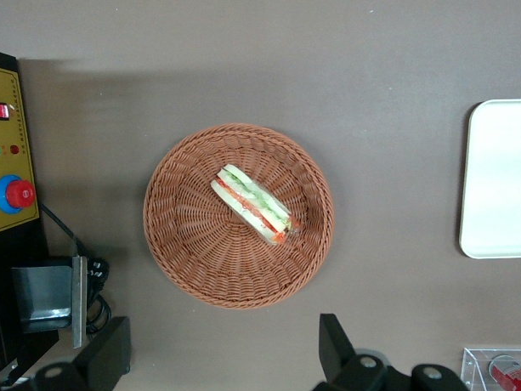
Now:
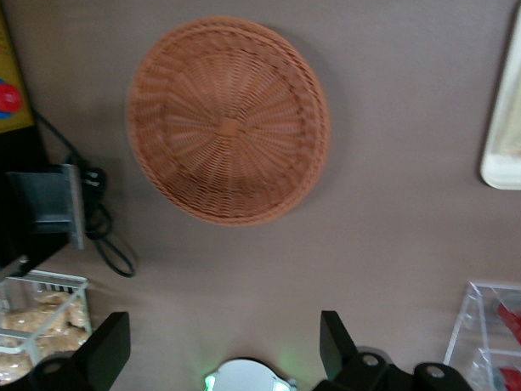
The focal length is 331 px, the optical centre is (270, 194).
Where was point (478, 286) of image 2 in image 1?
[472, 350]
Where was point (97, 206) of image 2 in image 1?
[96, 298]
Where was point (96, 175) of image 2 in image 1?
[99, 265]
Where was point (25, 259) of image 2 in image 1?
[15, 364]
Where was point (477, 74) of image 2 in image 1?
[446, 165]
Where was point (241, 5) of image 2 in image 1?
[251, 112]
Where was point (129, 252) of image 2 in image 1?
hidden
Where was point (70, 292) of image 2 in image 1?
out of view
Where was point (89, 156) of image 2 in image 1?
[93, 246]
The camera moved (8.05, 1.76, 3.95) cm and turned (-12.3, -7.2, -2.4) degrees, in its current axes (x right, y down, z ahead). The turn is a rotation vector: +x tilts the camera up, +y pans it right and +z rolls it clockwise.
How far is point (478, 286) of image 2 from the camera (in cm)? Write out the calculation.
Same point in image 1: (472, 350)
Lens distortion: small
Corrected for the turn = (472, 350) rotated by (12.3, 7.2, 2.4) degrees = (509, 288)
Shift in x = 509 - 478 = 31 px
Pixels from centre = 509 - 270 = 239 px
Depth = (focal length * move right - pixels from centre * move ahead) / shift = (331 * 8.05 - 239 * 3.95) / 31 = (2664.55 - 944.05) / 31 = 1720.5 / 31 = 55.5 cm
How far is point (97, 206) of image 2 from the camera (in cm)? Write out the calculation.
Same point in image 1: (96, 298)
Lens distortion: small
Corrected for the turn = (96, 298) rotated by (12.3, 7.2, 2.4) degrees = (149, 214)
Shift in x = 149 - 97 = 52 px
Pixels from centre = 149 - 270 = -121 px
Depth = (focal length * move right - pixels from centre * move ahead) / shift = (331 * 8.05 - (-121) * 3.95) / 52 = (2664.55 - (-477.95)) / 52 = 3142.5 / 52 = 60.4 cm
